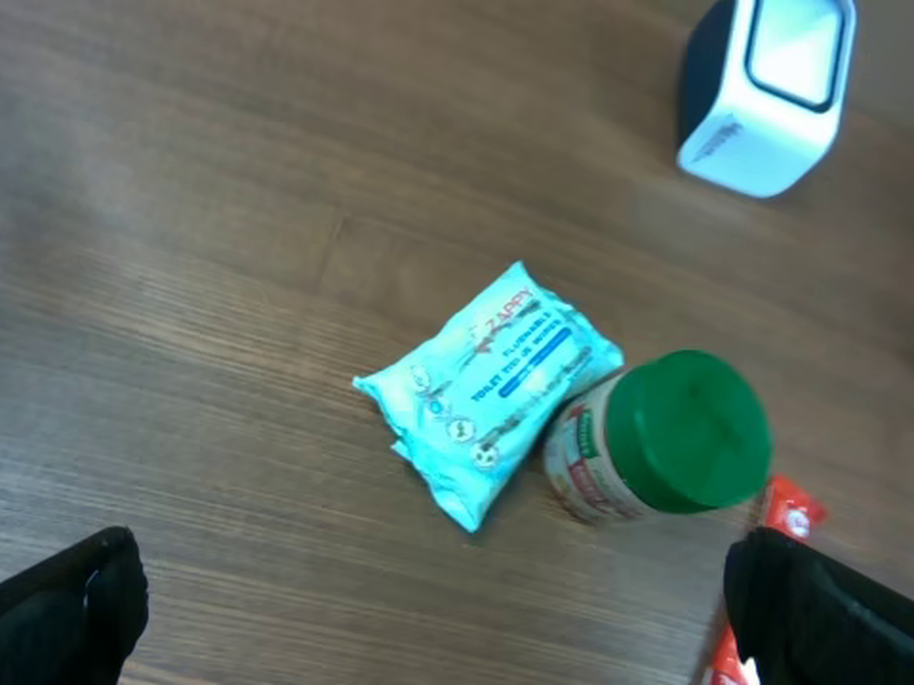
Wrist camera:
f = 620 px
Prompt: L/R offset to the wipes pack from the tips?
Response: Right 0.013 m

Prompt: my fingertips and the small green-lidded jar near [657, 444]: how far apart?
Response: 0.168 m

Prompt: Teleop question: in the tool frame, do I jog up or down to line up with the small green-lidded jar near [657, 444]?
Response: Down

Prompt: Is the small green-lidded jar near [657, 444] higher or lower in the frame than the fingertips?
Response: Higher

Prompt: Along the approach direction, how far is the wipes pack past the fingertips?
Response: 0.179 m

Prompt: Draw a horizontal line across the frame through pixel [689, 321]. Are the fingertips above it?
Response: No

